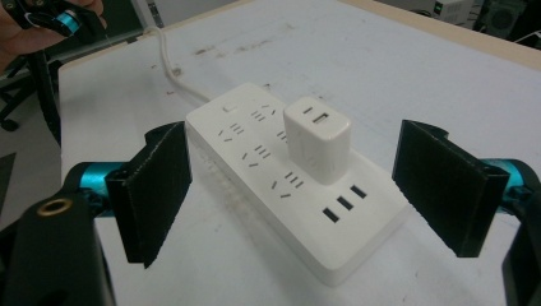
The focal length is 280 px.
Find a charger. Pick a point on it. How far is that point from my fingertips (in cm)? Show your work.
Where the fingertips would meet: pixel (292, 168), depth ≈ 11.2 cm
Charger: pixel (318, 137), depth ≈ 17.9 cm
Ahead = object depth − fingertip depth = 17.9 − 11.2 = 6.7 cm
Right of the fingertips ≈ 2.2 cm
Down from the fingertips ≈ -1.7 cm
Distance = √(ahead² + right² + down²) = √(6.7² + 2.2² + (-1.7)²) = 7.3 cm
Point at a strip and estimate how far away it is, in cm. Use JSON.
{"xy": [262, 185], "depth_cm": 21.7}
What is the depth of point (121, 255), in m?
0.225
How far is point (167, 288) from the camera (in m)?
0.201
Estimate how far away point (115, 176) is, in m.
0.073
